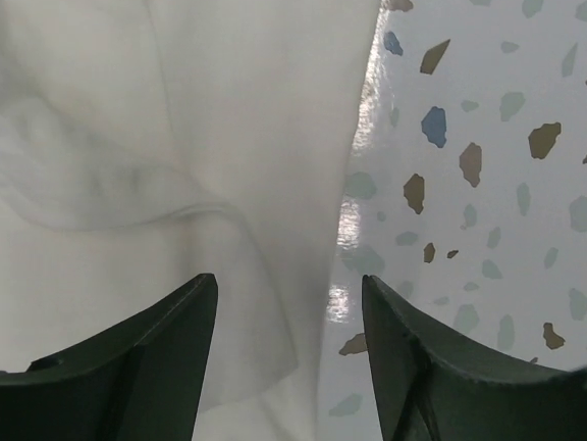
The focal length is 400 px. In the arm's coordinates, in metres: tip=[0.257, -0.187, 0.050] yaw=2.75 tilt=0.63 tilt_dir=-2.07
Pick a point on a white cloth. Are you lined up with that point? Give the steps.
White cloth: pixel (151, 98)
Going straight down, the gripper lands at: (284, 250)
Gap right in the picture ≈ -0.056 m
Gap up in the picture ≈ 0.069 m
Picture right, in the arm's axes = (cos(yaw), sin(yaw)) = (cos(2.75), sin(2.75)) = (-0.924, 0.382)
Picture up, in the arm's axes = (-sin(yaw), cos(yaw)) = (-0.382, -0.924)
Move = gap right * picture right + gap up * picture up = -0.056 * (-0.924, 0.382) + 0.069 * (-0.382, -0.924) = (0.025, -0.085) m
Goal = tip + move = (0.257, -0.187) + (0.025, -0.085) = (0.282, -0.272) m
Length of the move = sqrt(0.025^2 + (-0.085)^2) = 0.089 m
Lined up (within 0.02 m)? 0.089 >= 0.02, so no
